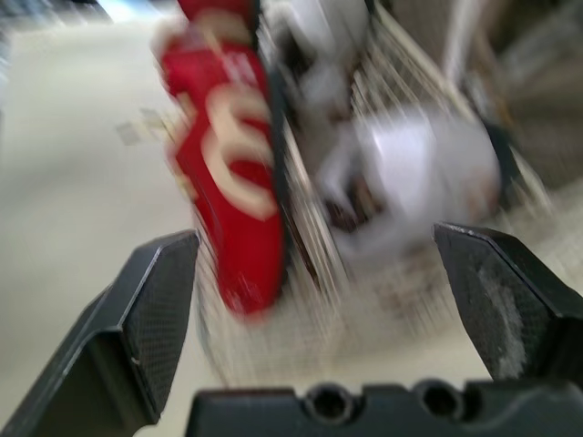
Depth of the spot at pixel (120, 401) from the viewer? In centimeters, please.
6.3 centimeters
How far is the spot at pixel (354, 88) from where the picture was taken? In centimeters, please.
24.5 centimeters
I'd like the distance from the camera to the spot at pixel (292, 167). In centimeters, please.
19.0 centimeters
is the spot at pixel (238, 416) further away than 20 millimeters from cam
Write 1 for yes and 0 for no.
1
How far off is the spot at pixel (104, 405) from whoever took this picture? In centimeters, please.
6.0 centimeters
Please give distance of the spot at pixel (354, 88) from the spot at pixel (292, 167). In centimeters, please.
9.4 centimeters
